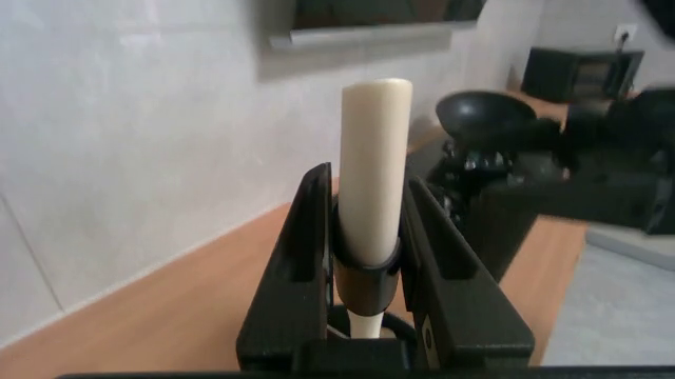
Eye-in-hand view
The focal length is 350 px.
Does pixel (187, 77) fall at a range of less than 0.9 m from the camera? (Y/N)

Y

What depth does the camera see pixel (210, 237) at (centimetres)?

Approximately 73.9 cm.

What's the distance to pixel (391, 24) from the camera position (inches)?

29.1 in.

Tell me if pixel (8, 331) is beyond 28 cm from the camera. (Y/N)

Y

